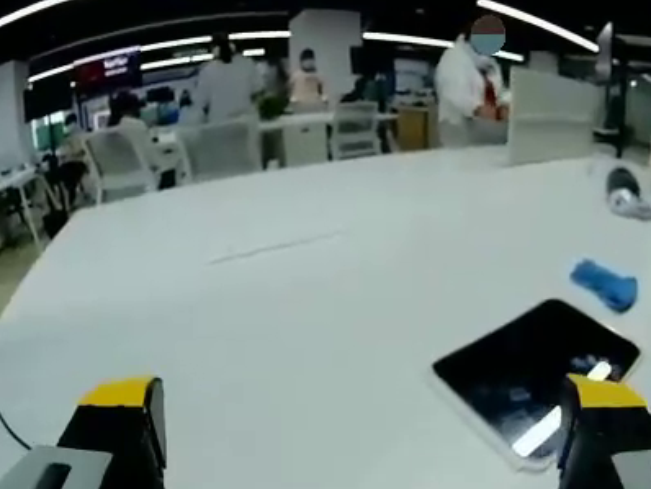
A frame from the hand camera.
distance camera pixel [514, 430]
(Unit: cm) 24.0
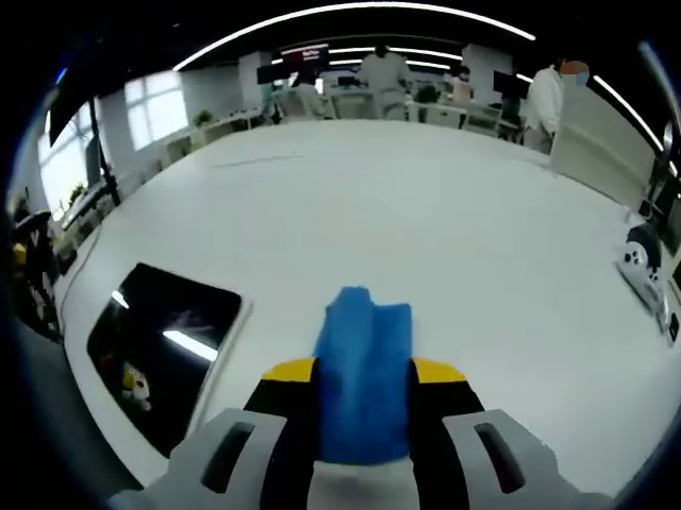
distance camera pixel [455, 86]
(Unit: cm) 262.9
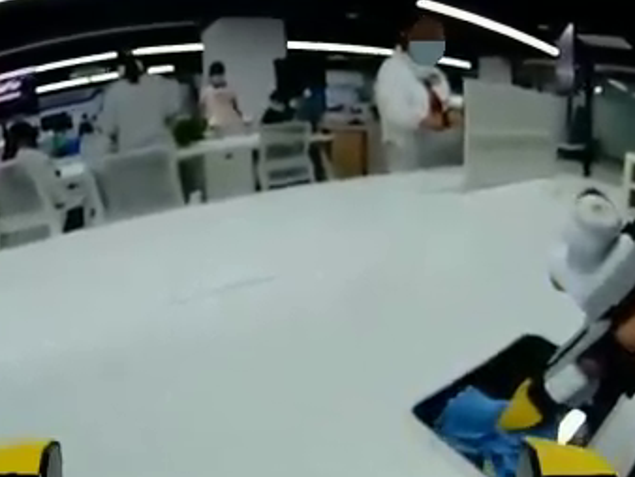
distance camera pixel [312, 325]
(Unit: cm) 52.3
